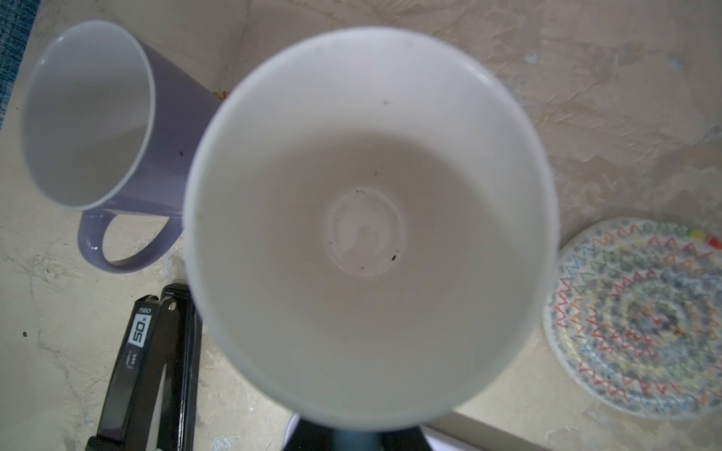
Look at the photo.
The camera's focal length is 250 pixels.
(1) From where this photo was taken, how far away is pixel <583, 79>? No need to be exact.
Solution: 16 cm
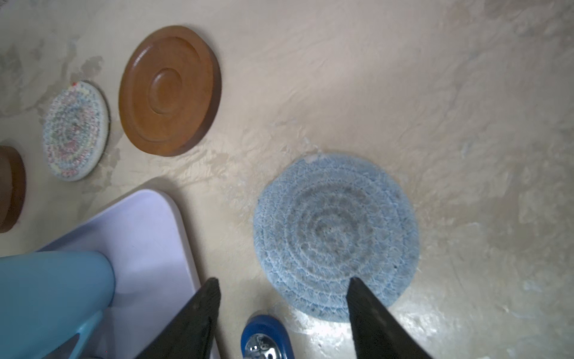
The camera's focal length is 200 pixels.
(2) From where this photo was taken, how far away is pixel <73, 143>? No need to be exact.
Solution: 22 cm
